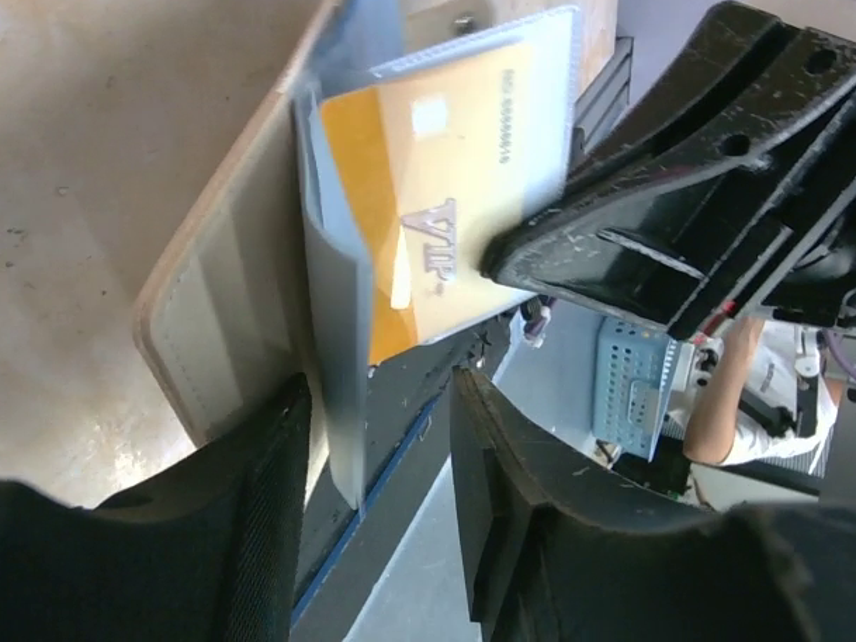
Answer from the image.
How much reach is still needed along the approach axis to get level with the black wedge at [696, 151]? Approx. 69 mm.
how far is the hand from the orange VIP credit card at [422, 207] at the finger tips About 45 mm.
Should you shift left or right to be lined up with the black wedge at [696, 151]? Confirmed: right.
